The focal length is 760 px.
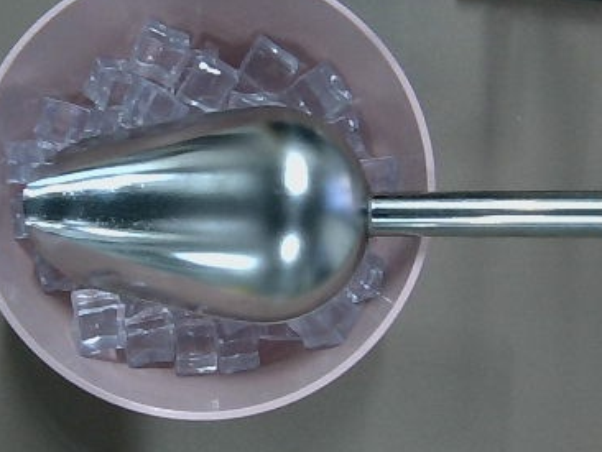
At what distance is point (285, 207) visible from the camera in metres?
0.310

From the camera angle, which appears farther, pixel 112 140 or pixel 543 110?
pixel 543 110

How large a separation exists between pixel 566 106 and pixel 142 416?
11.52 inches

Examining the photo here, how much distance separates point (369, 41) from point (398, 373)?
178 millimetres

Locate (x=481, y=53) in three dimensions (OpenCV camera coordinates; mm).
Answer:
(101, -97, 448)

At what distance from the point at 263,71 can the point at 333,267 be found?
0.371 feet

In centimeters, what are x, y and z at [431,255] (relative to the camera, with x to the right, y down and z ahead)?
(7.1, 1.7, 42.9)

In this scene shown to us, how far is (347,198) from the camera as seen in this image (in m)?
0.315

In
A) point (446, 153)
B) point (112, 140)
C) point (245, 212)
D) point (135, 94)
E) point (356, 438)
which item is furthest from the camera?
point (446, 153)

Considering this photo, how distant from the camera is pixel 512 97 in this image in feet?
1.465

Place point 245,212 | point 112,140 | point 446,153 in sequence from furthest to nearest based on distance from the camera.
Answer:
point 446,153, point 112,140, point 245,212

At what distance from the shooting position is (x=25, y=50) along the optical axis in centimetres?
32.1

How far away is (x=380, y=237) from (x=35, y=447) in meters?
0.213

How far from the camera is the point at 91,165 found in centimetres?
32.4

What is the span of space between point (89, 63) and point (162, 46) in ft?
0.117

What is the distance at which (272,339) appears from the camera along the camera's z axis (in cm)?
36.3

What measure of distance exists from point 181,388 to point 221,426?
0.069 m

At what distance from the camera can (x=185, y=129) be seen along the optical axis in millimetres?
330

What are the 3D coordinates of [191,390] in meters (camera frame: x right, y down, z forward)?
(-0.050, 0.075, 0.342)

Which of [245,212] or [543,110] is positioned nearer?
[245,212]

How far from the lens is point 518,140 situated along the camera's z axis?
44.3 centimetres

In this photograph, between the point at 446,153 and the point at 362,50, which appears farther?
the point at 446,153

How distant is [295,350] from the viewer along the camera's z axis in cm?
36.3
